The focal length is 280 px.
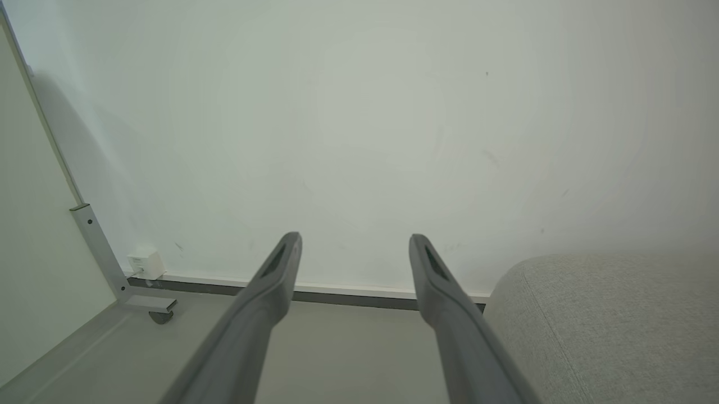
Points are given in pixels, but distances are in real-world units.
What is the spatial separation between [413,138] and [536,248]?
0.396 metres

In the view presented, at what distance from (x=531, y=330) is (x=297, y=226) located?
584mm

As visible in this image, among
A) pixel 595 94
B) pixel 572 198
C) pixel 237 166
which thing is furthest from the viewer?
pixel 237 166

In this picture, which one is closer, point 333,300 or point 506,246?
point 506,246

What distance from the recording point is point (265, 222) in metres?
0.774

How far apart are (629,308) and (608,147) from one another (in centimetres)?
39.7

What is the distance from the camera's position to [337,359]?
675 millimetres

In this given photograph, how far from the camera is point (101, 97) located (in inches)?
27.92

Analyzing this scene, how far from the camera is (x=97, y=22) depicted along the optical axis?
0.619 meters

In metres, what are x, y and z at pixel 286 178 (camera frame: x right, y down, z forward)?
(-0.180, -0.119, 0.701)

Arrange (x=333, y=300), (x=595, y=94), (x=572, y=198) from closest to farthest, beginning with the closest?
1. (x=595, y=94)
2. (x=572, y=198)
3. (x=333, y=300)

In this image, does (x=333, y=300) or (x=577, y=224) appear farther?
(x=333, y=300)

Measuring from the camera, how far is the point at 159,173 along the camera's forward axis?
776 millimetres

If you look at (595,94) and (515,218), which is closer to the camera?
(595,94)

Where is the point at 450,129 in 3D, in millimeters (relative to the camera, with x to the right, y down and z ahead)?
(197, -201, 568)

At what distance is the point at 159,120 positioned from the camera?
0.704 metres

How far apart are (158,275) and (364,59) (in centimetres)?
93.7

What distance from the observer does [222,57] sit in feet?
1.972

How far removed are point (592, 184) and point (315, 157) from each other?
0.608 m

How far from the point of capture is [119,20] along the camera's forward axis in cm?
60.7

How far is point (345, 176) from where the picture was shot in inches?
26.20

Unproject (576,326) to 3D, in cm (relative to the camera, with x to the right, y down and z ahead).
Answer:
(24.0, 11.1, 28.8)

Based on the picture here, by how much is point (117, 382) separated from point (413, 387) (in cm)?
72.7
